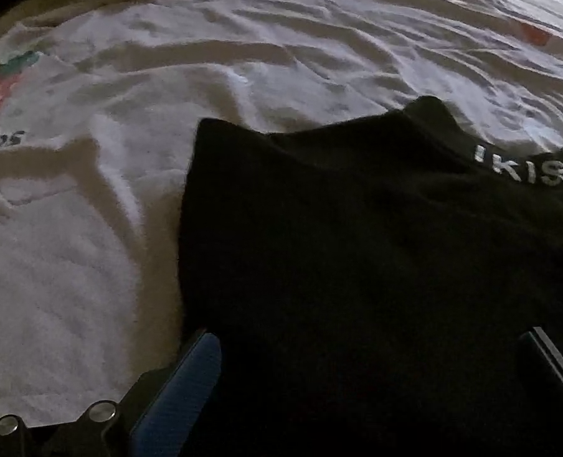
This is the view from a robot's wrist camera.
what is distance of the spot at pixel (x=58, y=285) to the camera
17.6 centimetres
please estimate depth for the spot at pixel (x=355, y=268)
16.7 centimetres
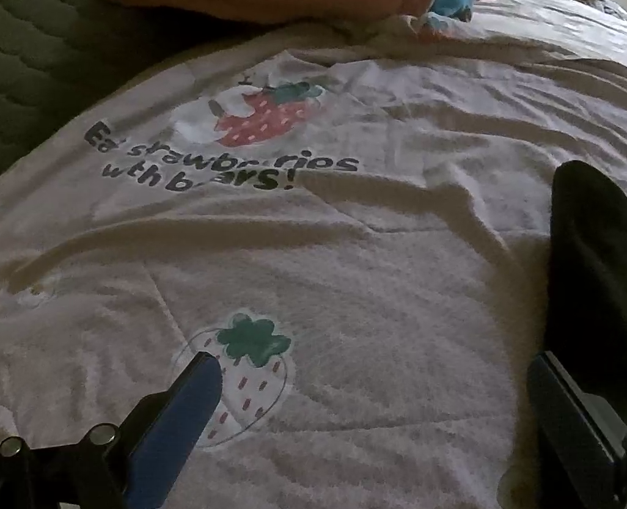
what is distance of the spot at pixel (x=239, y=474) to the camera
13.9 centimetres
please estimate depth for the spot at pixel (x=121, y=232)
22.9 centimetres
